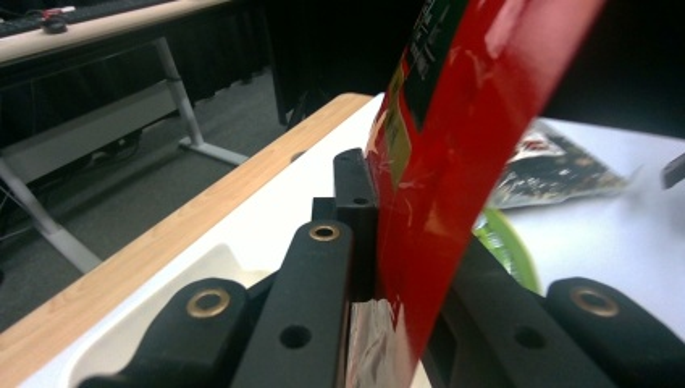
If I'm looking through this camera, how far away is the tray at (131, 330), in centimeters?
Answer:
approximately 22.4 centimeters
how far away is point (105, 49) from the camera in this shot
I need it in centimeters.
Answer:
approximately 109.2 centimeters
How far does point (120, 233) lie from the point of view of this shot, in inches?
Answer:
approximately 54.1 inches
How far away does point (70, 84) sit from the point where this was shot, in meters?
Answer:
approximately 1.406 meters
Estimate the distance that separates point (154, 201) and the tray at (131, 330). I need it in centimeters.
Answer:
approximately 147.8 centimeters
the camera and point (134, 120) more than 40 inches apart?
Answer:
yes
